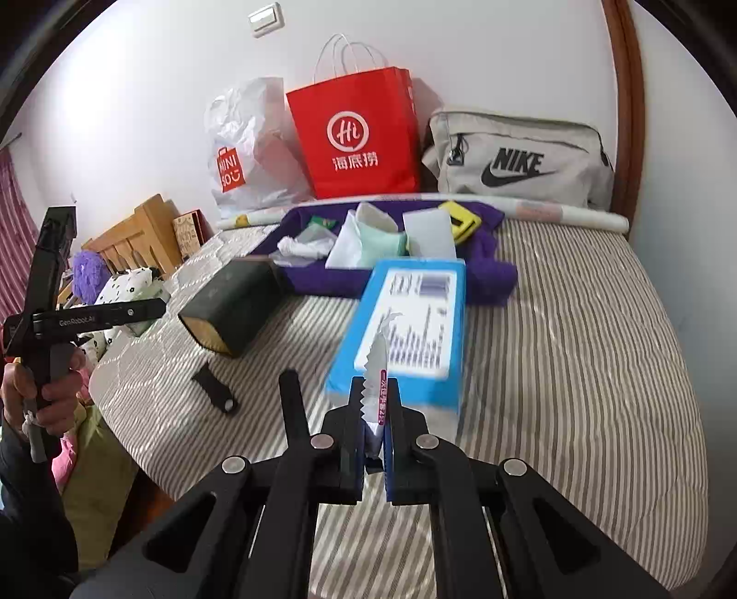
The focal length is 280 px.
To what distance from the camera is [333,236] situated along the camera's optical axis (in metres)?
0.445

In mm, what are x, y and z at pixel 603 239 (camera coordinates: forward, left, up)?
(354, -389, 126)

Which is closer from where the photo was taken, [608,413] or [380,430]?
[380,430]

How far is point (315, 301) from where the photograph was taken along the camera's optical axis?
1.158ft

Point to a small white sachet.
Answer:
[377,368]

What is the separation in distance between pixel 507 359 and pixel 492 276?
0.083m

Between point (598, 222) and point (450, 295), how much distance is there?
1.234 ft

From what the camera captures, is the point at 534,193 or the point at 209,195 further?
the point at 209,195

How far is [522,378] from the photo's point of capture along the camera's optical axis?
0.224m

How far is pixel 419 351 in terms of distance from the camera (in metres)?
0.192

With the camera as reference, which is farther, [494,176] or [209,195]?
[209,195]

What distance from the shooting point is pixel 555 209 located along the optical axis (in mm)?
380

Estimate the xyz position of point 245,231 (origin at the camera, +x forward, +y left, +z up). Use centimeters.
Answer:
(58.9, 29.9, 19.0)

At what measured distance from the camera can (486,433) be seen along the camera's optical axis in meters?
0.196

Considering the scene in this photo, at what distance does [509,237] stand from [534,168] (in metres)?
0.142

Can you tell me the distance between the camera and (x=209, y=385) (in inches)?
10.85

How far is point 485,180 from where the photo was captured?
42.7cm

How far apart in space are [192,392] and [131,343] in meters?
0.243
